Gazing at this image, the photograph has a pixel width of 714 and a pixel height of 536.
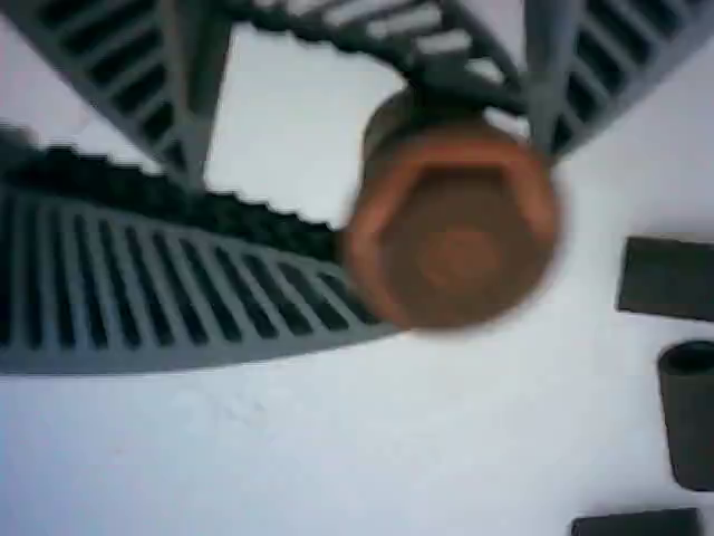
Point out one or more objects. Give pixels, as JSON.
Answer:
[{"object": "bolt", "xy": [452, 223]}]

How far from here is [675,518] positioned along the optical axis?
9.45 inches

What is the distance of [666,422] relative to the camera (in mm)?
264

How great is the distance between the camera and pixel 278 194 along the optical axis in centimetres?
30.6

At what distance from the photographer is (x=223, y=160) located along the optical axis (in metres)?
0.312
